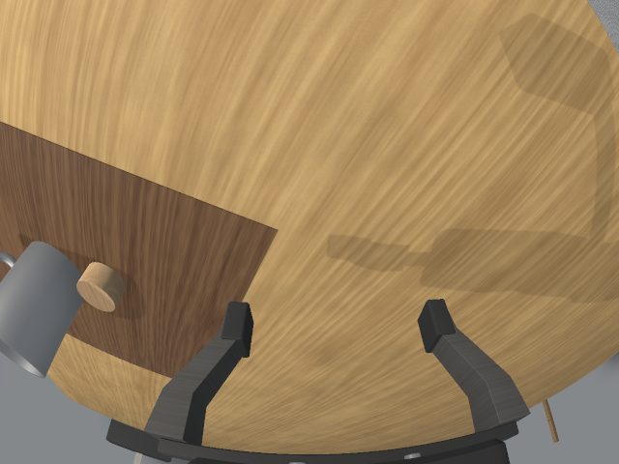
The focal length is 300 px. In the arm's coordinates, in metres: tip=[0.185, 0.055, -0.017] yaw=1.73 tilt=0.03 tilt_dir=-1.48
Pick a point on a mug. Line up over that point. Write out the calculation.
Mug: pixel (37, 305)
Where the gripper would land: (335, 237)
Gap right in the image ≈ -0.224 m
Gap up in the image ≈ -0.031 m
Image right, in the arm's axes = (cos(yaw), sin(yaw)) = (cos(1.73), sin(1.73)) = (-0.159, 0.987)
Image up, in the arm's axes = (-sin(yaw), cos(yaw)) = (-0.987, -0.159)
Move = gap right × image right + gap up × image up = -0.224 × (-0.159, 0.987) + (-0.031) × (-0.987, -0.159) = (0.066, -0.216) m
Target = tip + move = (0.185, 0.055) + (0.066, -0.216) = (0.251, -0.161) m
Distance to move = √(0.066² + (-0.216)²) = 0.226 m
Lined up to begin with (within 0.02 m)? 0.226 ≥ 0.02, so no
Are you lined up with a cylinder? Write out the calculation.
Cylinder: pixel (101, 286)
Where the gripper would land: (335, 237)
Gap right in the image ≈ -0.173 m
Gap up in the image ≈ -0.037 m
Image right, in the arm's axes = (cos(yaw), sin(yaw)) = (cos(1.73), sin(1.73)) = (-0.159, 0.987)
Image up, in the arm's axes = (-sin(yaw), cos(yaw)) = (-0.987, -0.159)
Move = gap right × image right + gap up × image up = -0.173 × (-0.159, 0.987) + (-0.037) × (-0.987, -0.159) = (0.064, -0.165) m
Target = tip + move = (0.185, 0.055) + (0.064, -0.165) = (0.249, -0.110) m
Distance to move = √(0.064² + (-0.165)²) = 0.177 m
Lined up (within 0.02 m)? 0.177 ≥ 0.02, so no
